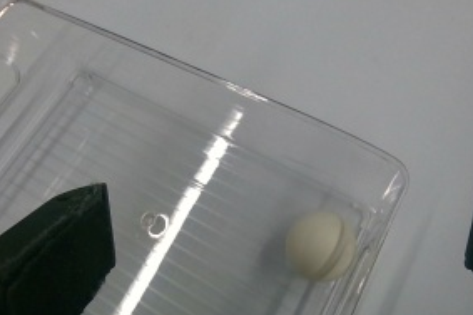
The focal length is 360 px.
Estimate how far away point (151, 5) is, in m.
0.317
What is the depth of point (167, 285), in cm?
23.8
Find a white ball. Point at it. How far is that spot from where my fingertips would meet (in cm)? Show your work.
Where the fingertips would meet: pixel (288, 196), depth ≈ 11.4 cm
White ball: pixel (320, 237), depth ≈ 19.6 cm
Forward = object depth - fingertip depth = 19.6 - 11.4 = 8.2 cm
Right of the fingertips ≈ 2.4 cm
Down from the fingertips ≈ 2.7 cm
Straight-line distance = √(forward² + right² + down²) = √(8.2² + 2.4² + 2.7²) = 9.0 cm
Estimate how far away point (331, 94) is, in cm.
27.4
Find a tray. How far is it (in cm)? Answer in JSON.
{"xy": [61, 109], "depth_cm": 28.8}
